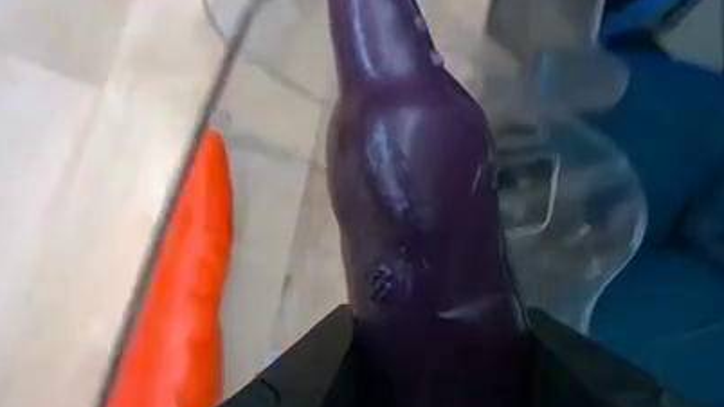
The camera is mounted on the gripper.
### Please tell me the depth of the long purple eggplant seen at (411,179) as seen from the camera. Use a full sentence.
The long purple eggplant seen at (411,179) lies at roughly 3.4 in from the camera.

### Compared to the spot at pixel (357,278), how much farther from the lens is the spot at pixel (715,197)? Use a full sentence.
In this image, the spot at pixel (715,197) is behind the spot at pixel (357,278) by roughly 19.6 in.

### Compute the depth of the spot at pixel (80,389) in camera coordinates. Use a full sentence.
The camera sees the spot at pixel (80,389) at a depth of 8.5 in.

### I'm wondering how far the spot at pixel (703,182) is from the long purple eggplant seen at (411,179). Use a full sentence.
The long purple eggplant seen at (411,179) and the spot at pixel (703,182) sit about 24.2 in from each other.

